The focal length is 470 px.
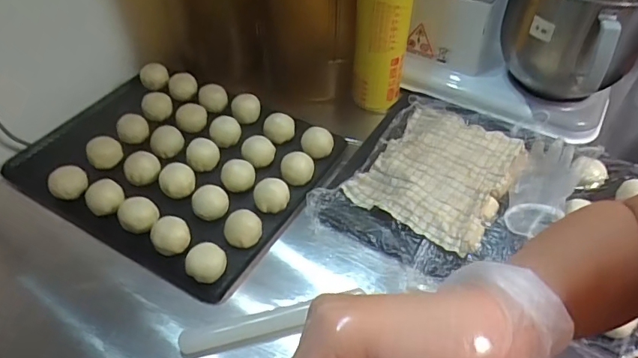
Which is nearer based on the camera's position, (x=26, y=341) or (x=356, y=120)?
(x=26, y=341)

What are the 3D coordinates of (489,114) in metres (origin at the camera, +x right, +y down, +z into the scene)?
(0.304, -0.114, 0.839)

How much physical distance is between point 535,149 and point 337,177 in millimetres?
316

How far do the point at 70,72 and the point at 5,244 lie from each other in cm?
39.3

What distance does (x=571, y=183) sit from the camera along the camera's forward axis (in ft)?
2.228

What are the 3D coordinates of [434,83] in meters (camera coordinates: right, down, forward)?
(0.221, -0.183, 0.901)

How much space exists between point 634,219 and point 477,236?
0.319 meters

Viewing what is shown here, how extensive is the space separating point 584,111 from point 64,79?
1.042 meters

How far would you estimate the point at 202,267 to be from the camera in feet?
1.956

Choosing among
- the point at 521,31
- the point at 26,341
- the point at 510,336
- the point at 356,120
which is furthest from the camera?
the point at 356,120

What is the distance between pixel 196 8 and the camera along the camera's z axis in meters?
0.902

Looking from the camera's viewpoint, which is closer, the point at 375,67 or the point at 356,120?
the point at 375,67

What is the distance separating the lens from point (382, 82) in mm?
833

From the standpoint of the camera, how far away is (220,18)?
0.902m

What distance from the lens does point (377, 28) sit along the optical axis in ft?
2.315

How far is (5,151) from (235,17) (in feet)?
1.537

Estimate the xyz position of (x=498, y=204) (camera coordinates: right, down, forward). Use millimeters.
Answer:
(253, 37, 664)

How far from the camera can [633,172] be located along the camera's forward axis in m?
0.714

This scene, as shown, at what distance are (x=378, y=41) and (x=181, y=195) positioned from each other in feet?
1.270

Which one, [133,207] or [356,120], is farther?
[356,120]

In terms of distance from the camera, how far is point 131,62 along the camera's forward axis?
995 millimetres

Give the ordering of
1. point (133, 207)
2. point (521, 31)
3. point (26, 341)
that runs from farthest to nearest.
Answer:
point (521, 31) → point (133, 207) → point (26, 341)

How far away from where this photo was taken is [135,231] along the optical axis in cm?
66.7
